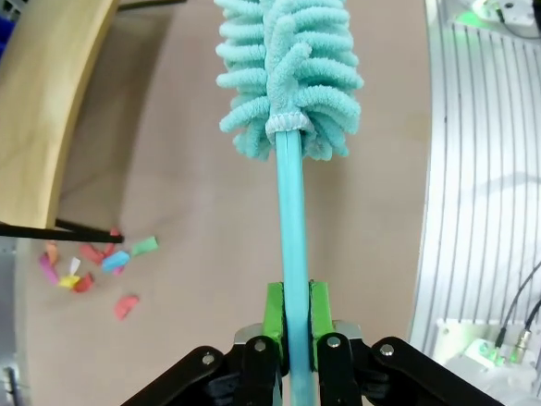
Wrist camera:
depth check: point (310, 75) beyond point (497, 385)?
No.
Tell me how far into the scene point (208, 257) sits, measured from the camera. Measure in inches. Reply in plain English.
The distance from the camera to point (208, 257) is 16.7 in.
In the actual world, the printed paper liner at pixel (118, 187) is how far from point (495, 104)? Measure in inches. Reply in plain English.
This photo doesn't show any printed paper liner.
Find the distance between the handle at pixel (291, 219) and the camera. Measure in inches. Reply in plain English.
The distance from the camera to the handle at pixel (291, 219) is 4.9 in.
